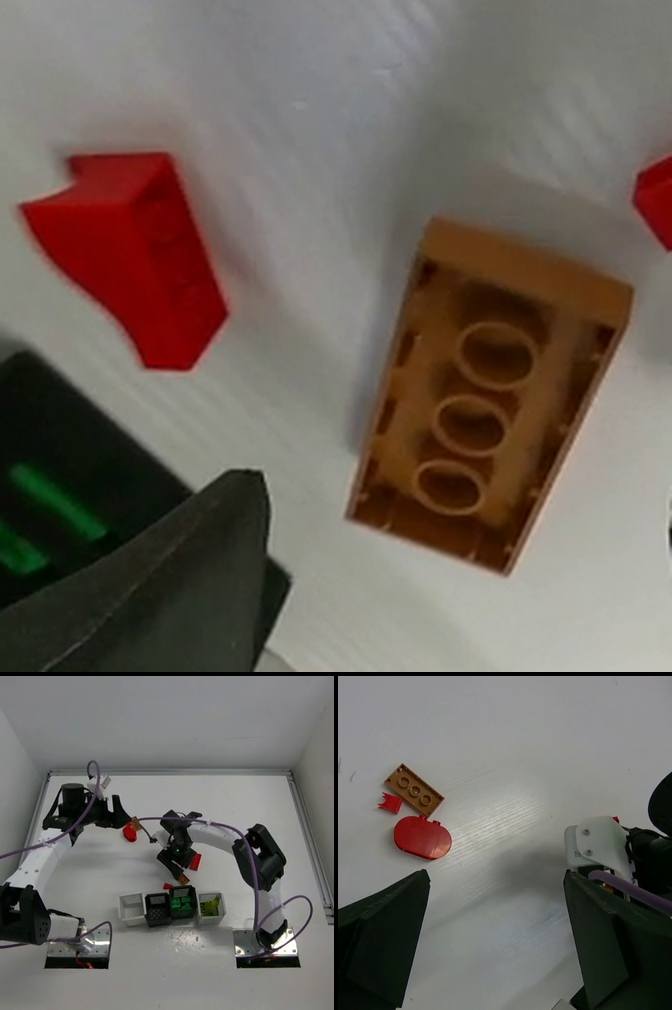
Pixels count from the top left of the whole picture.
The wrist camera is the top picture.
Planning a pinch grasp on the wedge located at (139, 249): how wide is it? Reply in plain English. Something like 20 millimetres.
Estimate the distance between the camera and the orange-brown brick located at (491, 393). Reply in plain English. 165 millimetres from the camera.
What's the end-to-end length of the wedge located at (139, 249)? Reply in plain English. It's about 36 millimetres long.
Distance, the wedge located at (139, 249) to the orange-brown brick located at (491, 393)? Reply in plain English. I'd say 58 millimetres.
